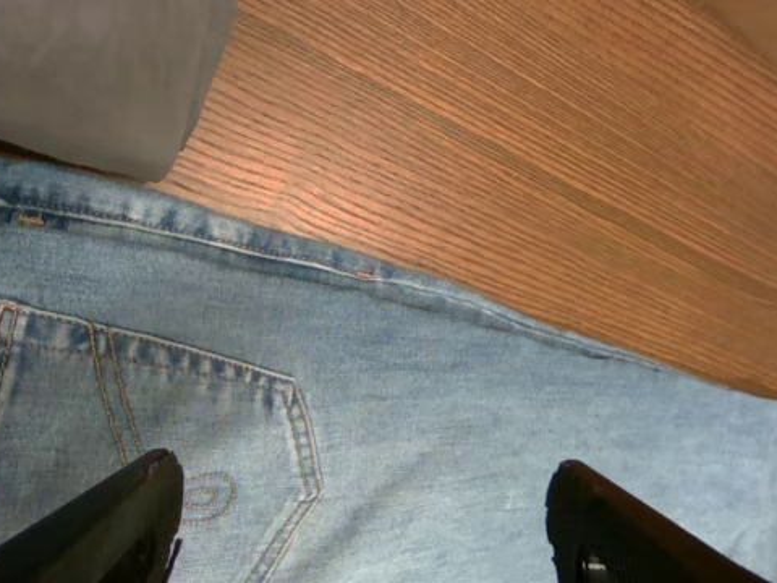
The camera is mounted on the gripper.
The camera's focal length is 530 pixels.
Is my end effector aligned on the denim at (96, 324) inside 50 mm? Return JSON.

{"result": false}

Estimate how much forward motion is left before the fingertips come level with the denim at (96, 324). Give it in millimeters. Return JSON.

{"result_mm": 100}

